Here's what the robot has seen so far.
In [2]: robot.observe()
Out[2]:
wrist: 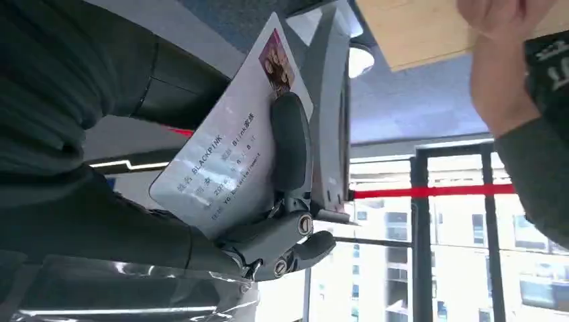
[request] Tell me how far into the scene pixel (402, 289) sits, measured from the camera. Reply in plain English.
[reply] The depth is 296 cm.
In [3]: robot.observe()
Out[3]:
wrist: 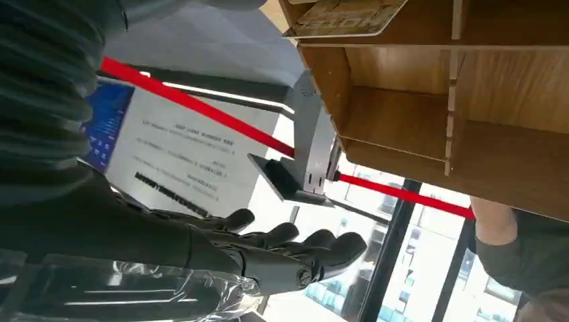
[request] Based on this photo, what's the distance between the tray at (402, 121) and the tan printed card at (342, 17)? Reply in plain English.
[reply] About 13 cm.
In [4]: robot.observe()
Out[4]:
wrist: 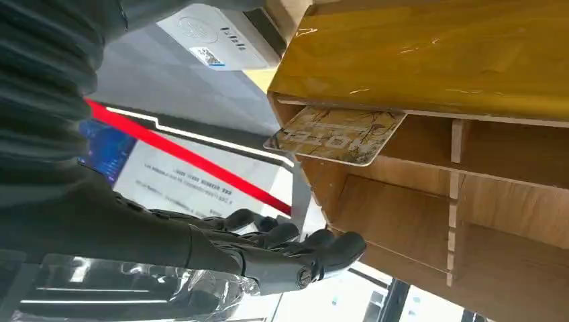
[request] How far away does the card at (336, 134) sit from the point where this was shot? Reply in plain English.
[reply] I'd say 13 cm.
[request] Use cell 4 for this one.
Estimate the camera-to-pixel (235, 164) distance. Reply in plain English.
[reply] Its depth is about 351 cm.
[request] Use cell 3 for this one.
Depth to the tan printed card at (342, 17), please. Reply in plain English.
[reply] Somewhere near 14 cm.
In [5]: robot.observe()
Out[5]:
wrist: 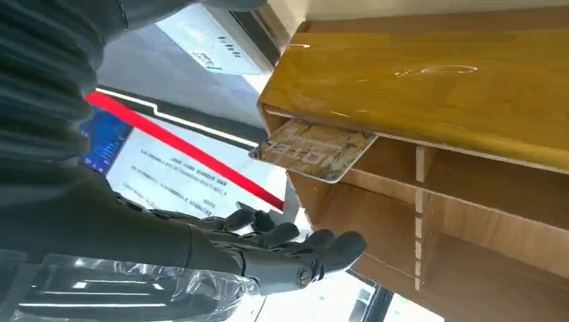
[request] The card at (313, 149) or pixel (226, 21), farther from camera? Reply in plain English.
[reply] It would be pixel (226, 21).
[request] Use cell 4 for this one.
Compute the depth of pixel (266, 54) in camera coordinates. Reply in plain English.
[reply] Somewhere near 21 cm.
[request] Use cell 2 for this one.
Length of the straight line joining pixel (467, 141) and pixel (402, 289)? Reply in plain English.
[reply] That's roughly 163 cm.
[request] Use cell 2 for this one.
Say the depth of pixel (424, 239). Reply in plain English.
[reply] Maybe 289 cm.
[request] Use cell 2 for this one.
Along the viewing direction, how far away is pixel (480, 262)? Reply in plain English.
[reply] It's 269 cm away.
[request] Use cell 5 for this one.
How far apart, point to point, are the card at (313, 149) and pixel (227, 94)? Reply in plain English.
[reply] They're about 299 cm apart.
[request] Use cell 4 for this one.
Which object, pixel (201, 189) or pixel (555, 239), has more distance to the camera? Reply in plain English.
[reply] That's pixel (201, 189).
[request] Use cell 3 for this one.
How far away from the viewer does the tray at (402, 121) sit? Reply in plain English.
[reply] The depth is 24 cm.
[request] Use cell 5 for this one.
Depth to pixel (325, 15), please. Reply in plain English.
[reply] Somewhere near 18 cm.
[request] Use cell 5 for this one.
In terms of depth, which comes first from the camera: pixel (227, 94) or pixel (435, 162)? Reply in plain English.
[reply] Pixel (435, 162) is the nearer one.
